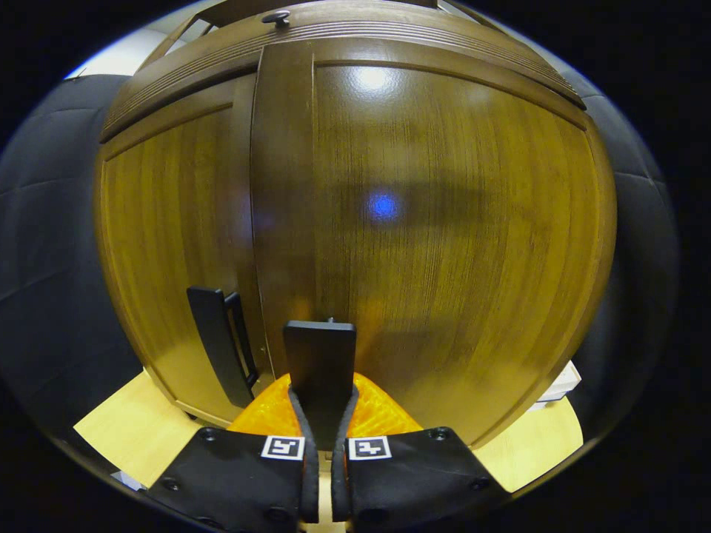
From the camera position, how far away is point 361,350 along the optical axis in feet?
0.475

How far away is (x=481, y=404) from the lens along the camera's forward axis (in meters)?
0.155

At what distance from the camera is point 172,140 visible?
4.26 inches

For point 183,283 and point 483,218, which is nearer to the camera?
point 483,218

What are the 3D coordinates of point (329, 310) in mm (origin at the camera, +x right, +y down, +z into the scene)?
(-15, 30, 138)

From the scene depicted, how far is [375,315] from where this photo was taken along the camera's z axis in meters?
0.135

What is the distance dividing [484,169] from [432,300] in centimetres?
8.6

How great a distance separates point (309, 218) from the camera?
0.120m

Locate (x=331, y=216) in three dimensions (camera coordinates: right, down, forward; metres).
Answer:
(-0.012, -0.029, 0.118)

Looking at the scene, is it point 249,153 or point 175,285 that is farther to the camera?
point 175,285

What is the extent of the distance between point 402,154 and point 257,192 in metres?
0.080

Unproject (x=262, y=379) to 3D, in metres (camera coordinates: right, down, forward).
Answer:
(-0.076, 0.109, 0.168)

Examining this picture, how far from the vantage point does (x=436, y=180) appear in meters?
0.106

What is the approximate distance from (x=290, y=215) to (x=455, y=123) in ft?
0.349

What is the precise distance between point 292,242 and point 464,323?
0.378 ft

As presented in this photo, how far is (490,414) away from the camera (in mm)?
158

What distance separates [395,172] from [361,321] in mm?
95

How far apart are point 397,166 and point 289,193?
0.189ft

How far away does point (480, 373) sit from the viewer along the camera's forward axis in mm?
143

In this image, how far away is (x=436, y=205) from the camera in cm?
11.1

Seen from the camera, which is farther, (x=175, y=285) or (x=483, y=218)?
(x=175, y=285)
